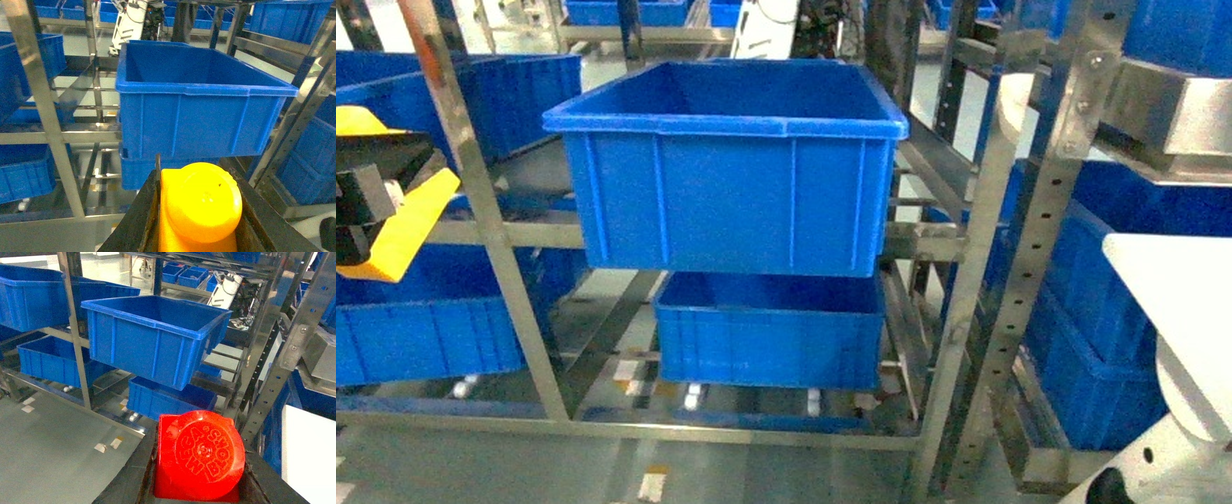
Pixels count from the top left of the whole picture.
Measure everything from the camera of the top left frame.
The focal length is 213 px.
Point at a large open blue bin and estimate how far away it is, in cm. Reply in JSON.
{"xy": [204, 112], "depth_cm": 40.8}
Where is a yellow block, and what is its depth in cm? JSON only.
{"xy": [202, 207], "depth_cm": 6.7}
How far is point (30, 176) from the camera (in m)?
0.790
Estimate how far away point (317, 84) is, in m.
0.629
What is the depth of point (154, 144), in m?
0.430
